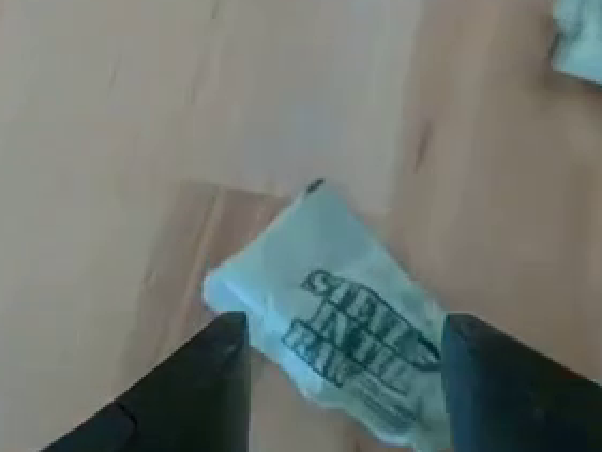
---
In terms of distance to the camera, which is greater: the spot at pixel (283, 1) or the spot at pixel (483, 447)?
the spot at pixel (283, 1)
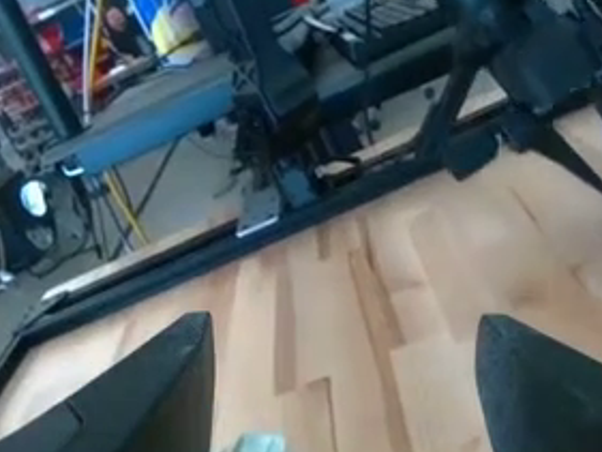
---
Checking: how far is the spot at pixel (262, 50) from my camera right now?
approx. 0.659 m
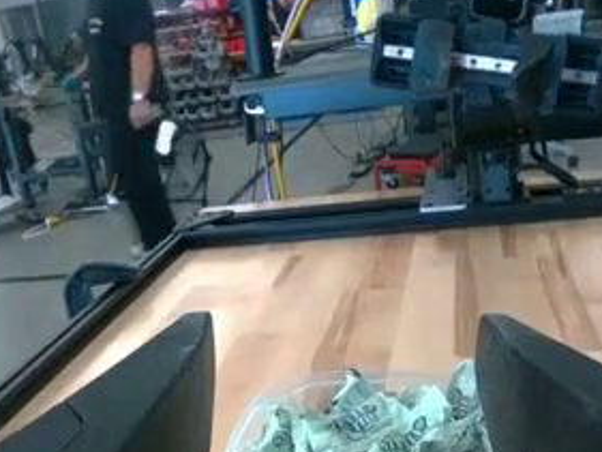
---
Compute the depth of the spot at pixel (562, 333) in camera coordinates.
approx. 0.388 m
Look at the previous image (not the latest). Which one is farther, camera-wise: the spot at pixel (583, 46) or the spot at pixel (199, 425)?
the spot at pixel (583, 46)
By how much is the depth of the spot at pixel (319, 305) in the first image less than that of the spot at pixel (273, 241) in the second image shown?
0.617 m
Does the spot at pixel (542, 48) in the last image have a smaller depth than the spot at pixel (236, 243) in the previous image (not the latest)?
yes
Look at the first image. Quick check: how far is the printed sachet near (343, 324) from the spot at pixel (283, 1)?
approx. 0.066 m
